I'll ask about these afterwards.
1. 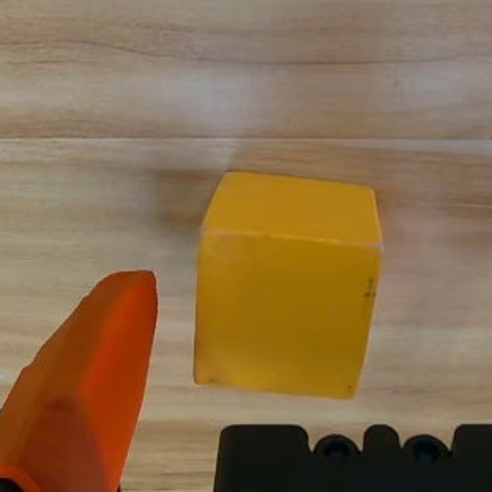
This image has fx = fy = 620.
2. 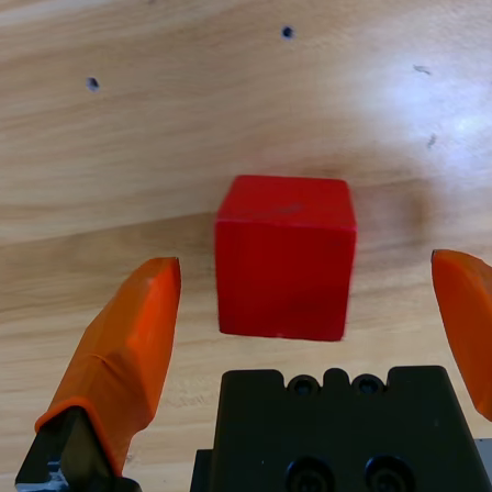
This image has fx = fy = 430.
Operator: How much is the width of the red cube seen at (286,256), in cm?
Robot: 3.8 cm
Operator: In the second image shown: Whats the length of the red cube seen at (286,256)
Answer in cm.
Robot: 5.4 cm
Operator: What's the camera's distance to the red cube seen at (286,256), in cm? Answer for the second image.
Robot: 12.0 cm
